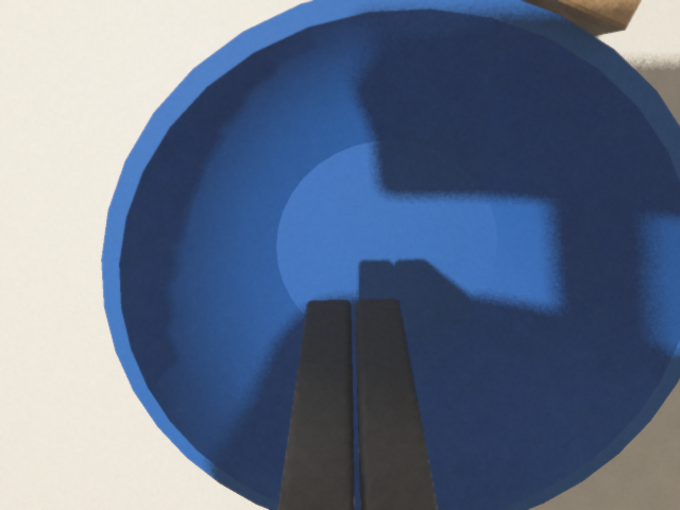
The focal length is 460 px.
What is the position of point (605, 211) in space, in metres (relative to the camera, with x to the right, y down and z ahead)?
(0.050, -0.008, 0.086)

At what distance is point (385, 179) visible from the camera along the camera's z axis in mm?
104

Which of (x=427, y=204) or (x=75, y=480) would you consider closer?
(x=427, y=204)

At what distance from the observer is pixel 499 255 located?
0.11m

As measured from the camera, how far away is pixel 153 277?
86mm

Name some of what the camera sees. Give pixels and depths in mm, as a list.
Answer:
- bowl (422, 206): 106 mm

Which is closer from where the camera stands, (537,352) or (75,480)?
(537,352)

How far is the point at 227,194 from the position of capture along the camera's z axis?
0.10 meters

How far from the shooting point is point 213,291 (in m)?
0.10

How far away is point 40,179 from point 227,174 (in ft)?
0.18

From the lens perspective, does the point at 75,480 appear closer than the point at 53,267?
No

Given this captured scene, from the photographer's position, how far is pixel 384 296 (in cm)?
11.5

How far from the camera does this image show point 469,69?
0.08 meters

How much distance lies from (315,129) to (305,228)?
0.03 m

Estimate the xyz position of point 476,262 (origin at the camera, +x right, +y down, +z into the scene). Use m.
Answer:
(0.033, 0.002, 0.111)

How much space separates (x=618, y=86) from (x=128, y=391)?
13.8 cm

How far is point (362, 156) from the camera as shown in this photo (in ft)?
0.34
